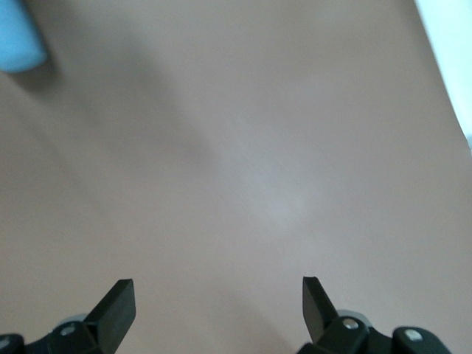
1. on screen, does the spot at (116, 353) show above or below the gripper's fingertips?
Below.
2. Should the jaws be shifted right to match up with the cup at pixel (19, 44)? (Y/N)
N.
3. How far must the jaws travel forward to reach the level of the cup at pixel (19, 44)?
~195 mm.
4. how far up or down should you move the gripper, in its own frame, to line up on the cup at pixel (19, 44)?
196 mm up.
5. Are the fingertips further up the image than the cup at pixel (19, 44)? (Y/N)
N.
